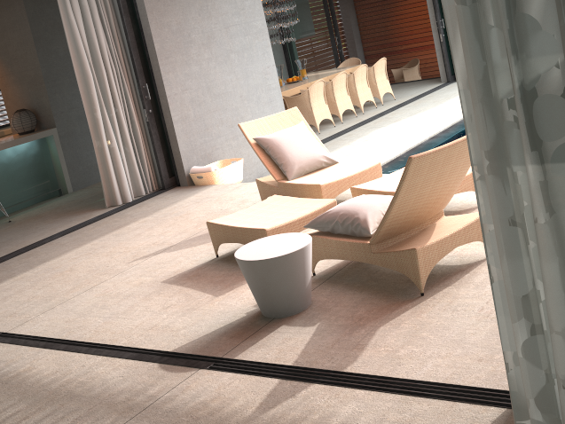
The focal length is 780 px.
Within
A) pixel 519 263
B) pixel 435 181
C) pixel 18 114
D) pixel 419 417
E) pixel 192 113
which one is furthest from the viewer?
pixel 18 114

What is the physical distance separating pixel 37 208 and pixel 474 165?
827 centimetres

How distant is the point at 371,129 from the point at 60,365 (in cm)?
847

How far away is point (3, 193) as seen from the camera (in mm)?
10020

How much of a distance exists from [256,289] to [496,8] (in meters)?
2.58

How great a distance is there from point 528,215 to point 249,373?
1.88 metres

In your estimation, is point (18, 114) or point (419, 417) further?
point (18, 114)

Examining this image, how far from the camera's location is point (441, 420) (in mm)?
3205

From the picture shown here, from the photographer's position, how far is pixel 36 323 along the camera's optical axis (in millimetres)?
5587

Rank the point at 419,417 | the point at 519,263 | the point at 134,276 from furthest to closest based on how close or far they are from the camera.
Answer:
the point at 134,276 > the point at 419,417 > the point at 519,263

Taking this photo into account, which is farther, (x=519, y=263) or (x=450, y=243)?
(x=450, y=243)

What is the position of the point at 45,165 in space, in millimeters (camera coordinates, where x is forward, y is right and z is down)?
(10522, -3173, -628)

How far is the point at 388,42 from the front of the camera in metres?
21.3

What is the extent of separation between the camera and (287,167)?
7.05 m

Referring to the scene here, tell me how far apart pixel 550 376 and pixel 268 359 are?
178 cm

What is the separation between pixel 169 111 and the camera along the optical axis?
9.15 meters

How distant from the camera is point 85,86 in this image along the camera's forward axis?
8.72m

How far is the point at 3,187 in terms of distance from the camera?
32.9 feet

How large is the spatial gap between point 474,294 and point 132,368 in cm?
192

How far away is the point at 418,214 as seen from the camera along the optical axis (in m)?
4.77

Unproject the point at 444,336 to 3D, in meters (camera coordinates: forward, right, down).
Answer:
(3.96, 0.81, 0.61)

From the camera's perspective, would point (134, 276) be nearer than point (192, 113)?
Yes

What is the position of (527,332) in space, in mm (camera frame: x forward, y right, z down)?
(2660, 818, 398)
